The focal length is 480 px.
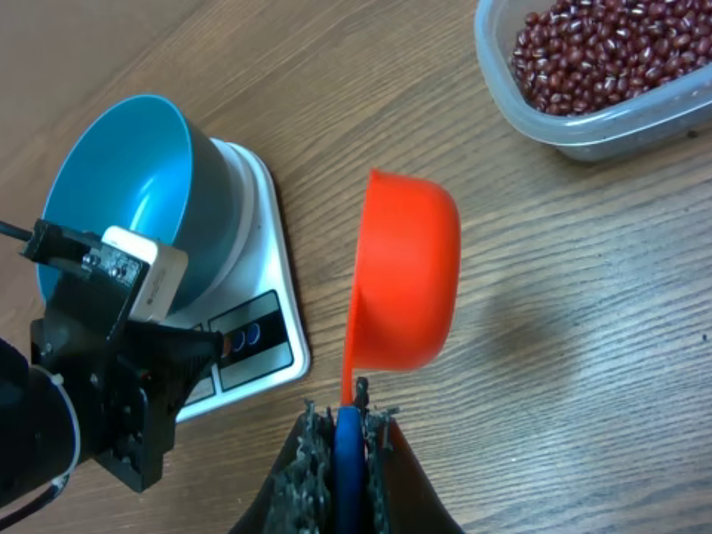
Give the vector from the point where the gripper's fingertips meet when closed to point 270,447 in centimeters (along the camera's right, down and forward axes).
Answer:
(-6.1, 9.1, 24.2)

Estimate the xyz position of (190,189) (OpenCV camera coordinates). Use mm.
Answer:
(-99, -47, 289)

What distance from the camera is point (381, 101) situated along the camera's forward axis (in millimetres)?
365

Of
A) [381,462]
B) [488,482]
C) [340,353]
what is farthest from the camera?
[340,353]

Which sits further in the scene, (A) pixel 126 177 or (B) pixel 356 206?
(A) pixel 126 177

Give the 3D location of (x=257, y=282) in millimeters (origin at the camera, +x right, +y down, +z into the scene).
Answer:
(-71, 11, 351)

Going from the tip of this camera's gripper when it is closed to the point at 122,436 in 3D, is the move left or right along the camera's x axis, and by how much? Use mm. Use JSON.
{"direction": "left", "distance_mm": 121}

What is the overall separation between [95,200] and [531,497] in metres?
0.37

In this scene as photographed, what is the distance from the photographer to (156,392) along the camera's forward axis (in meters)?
0.24

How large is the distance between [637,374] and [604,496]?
0.06 m

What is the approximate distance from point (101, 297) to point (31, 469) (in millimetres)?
81

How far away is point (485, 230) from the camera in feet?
0.98

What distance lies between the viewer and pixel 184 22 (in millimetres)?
536

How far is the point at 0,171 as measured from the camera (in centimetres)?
68.0

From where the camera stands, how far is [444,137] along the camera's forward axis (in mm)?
330

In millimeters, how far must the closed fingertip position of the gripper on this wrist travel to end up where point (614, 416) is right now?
197

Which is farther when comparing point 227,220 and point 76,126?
point 76,126

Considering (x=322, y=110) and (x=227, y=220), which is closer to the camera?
(x=227, y=220)

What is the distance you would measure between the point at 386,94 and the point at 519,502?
11.29 inches

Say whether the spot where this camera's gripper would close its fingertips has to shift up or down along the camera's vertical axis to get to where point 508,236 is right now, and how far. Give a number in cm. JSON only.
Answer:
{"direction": "up", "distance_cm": 5.3}

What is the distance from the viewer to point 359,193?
1.159ft

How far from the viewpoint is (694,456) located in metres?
0.22

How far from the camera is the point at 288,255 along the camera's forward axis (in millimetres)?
372

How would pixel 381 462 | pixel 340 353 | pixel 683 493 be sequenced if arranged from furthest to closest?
pixel 340 353 > pixel 683 493 > pixel 381 462

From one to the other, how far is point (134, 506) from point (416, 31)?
17.16 inches

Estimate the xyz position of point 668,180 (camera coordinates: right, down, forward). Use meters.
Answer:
(0.167, -0.047, 0.253)

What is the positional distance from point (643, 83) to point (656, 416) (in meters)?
0.16
